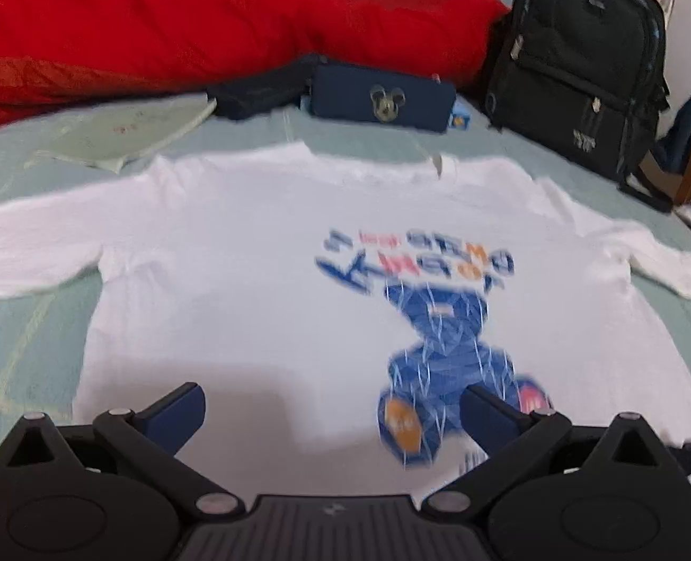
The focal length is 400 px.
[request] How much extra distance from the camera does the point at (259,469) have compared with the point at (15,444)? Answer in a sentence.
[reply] The range offset of the point at (259,469) beyond the point at (15,444) is 8.8 cm.
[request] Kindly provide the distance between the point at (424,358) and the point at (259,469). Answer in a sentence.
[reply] Taking depth into account, the point at (424,358) and the point at (259,469) are 10.6 cm apart.
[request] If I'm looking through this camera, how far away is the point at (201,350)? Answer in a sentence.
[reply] From the lens, the point at (201,350) is about 19.0 cm away.
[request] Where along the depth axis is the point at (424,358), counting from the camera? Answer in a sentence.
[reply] The range from the camera to the point at (424,358) is 21.0 cm.
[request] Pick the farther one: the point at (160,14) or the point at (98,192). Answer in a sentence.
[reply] From the camera's viewpoint, the farther of the point at (160,14) and the point at (98,192) is the point at (160,14).
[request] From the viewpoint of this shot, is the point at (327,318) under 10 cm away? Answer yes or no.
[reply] no
